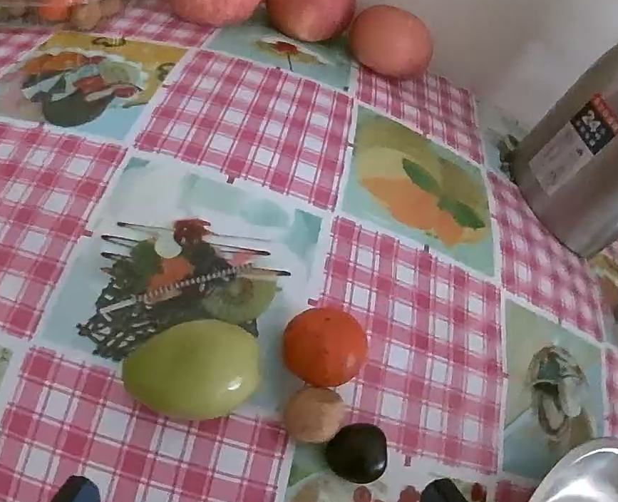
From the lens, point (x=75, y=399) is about 15.5 cm away.
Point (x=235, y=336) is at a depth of 16.1 cm.
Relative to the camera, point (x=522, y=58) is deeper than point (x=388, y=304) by 15.6 cm.
